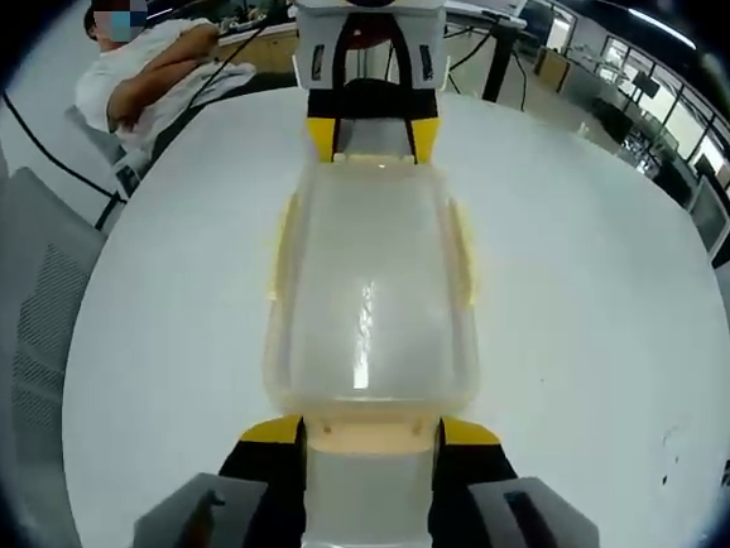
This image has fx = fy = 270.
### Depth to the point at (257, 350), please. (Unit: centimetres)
Maybe 13.7 cm.

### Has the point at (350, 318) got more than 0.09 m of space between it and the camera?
yes

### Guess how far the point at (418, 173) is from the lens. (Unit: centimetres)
20.0 cm or so.

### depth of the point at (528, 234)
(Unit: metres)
0.182 m or so.

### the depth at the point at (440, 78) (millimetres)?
The camera is 138 mm from the point at (440, 78).

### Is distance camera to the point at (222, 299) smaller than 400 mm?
yes

